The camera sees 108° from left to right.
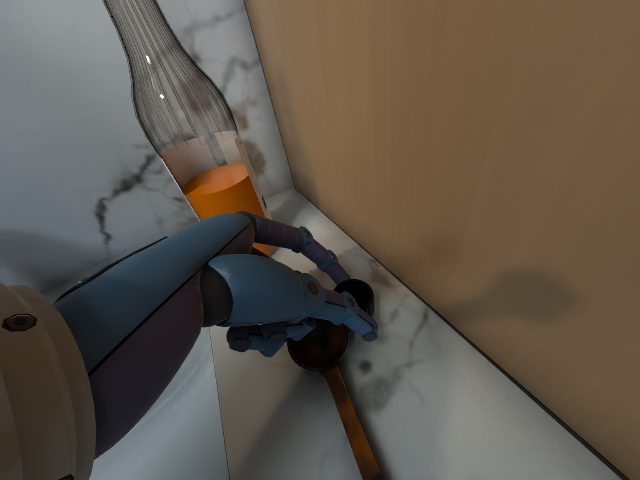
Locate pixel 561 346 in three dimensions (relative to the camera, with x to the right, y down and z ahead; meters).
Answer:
(0.115, 0.051, 0.110)

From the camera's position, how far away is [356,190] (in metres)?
0.222

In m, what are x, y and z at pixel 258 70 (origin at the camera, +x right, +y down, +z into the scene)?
(-0.080, -0.222, 0.303)

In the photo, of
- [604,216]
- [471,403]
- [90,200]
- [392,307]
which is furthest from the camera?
[90,200]

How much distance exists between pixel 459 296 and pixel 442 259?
28 millimetres

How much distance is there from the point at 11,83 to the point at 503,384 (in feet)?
1.573

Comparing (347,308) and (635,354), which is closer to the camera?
(635,354)

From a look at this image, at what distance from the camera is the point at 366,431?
14.0 cm

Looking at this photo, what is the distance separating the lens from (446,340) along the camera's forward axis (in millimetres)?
171

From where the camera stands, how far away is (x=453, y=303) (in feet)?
0.547

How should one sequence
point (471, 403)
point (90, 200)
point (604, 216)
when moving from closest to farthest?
point (604, 216), point (471, 403), point (90, 200)

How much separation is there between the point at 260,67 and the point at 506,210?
0.332 metres

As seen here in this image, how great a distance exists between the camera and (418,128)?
130 millimetres

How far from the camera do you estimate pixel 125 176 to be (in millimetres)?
295

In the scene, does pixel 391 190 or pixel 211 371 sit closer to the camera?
pixel 391 190

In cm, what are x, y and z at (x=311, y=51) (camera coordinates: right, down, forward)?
(-0.7, -15.4, 19.0)

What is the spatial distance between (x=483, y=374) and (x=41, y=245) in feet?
1.588

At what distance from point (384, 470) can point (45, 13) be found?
0.444 m

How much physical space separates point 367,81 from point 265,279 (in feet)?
0.460

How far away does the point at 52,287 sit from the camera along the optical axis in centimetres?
31.4

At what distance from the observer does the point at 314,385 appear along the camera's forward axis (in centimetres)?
16.4

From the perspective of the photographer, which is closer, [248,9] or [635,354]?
[635,354]

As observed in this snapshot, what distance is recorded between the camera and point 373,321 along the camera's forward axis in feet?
0.540
